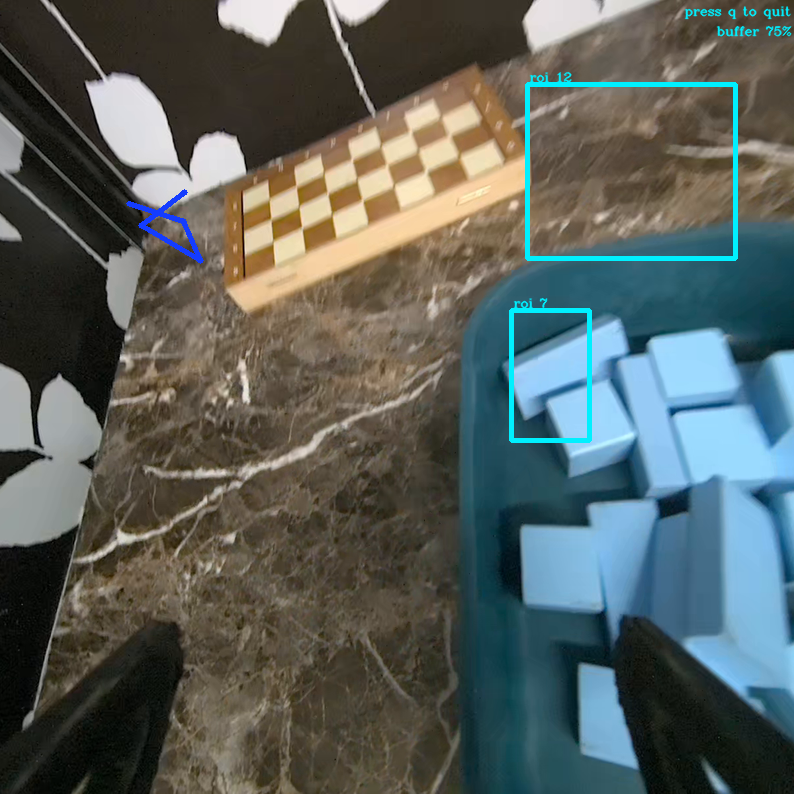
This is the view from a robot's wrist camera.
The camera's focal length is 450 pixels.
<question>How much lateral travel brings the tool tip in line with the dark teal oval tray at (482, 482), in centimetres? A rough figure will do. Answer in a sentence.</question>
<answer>The lateral offset of the dark teal oval tray at (482, 482) from the gripper fingertips is 4 cm to the right.</answer>
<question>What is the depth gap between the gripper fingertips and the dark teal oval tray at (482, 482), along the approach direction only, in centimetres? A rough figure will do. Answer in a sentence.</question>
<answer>The forward offset of the dark teal oval tray at (482, 482) from the gripper's fingertips along the tool axis is 9 cm.</answer>
